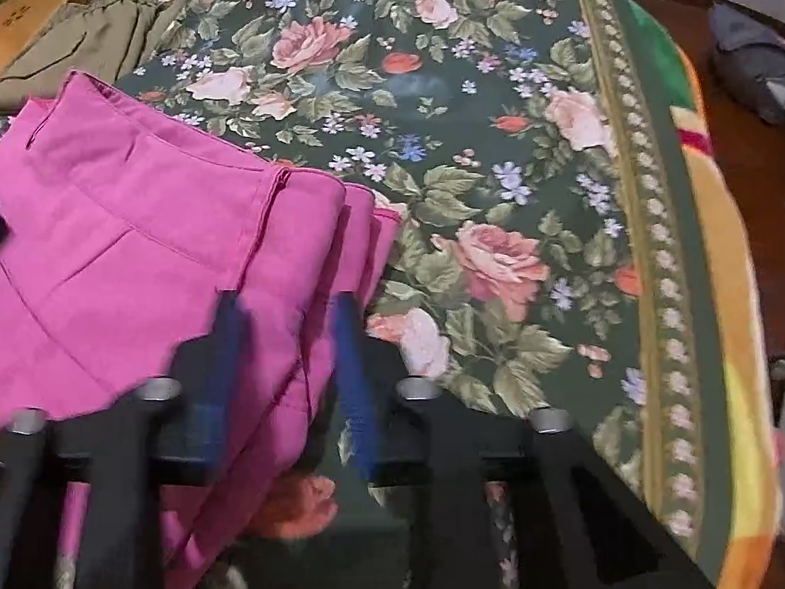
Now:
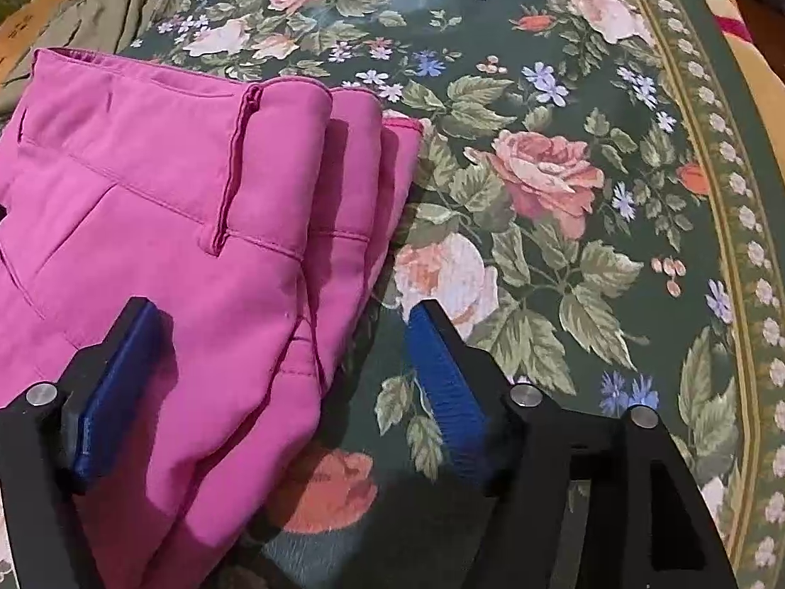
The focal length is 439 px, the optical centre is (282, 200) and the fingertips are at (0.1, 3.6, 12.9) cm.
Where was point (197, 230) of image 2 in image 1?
[215, 280]
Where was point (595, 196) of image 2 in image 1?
[538, 288]
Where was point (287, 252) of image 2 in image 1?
[295, 313]
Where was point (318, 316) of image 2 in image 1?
[310, 364]
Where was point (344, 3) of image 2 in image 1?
[344, 75]
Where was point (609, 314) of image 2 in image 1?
[536, 386]
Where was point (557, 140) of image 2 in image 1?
[513, 235]
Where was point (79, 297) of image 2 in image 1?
[90, 326]
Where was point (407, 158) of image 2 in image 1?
[386, 243]
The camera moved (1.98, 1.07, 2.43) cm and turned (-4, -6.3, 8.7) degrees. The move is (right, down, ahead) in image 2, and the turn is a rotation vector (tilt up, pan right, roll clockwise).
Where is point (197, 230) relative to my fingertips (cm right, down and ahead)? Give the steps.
Same point in image 1: (215, 280)
Lens distortion: small
With the camera's turn undone = (215, 280) rotated by (4, 6.3, -8.7) degrees = (274, 254)
Shift in x = 274 - 197 = 77 px
Pixels from centre = 274 - 282 = -8 px
Depth = (focal length × move right - pixels from centre × move ahead) / shift = (439 × 1.98 - (-8) × 2.43) / 77 = (869.22 - (-19.44)) / 77 = 888.66 / 77 = 11.5 cm
Right of the camera = (x - centre x) × depth / focal length = (197 - 282) × 11.5 / 439 = -2.2 cm
Down from the camera = (y - centre y) × depth / focal length = (230 - 200) × 11.5 / 439 = 0.8 cm
From the fingertips = (right, down, depth) - fingertips = (-2.2, 0.8, 11.5) - (0.1, 3.6, 12.9) = (-2.3, -2.8, -1.4) cm
Would the fingertips close on that exact spot? no
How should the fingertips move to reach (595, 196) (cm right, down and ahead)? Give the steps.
Same point in image 1: (538, 288)
Lens distortion: too large to triangulate
Estimated depth ≈ 13.6 cm
Right of the camera ≈ 11.9 cm
Down from the camera ≈ -0.1 cm
From the fingertips = (right, down, depth) - fingertips = (11.9, -0.1, 13.6) - (0.1, 3.6, 12.9) = (11.8, -3.7, 0.7) cm
Would the fingertips close on that exact spot? no
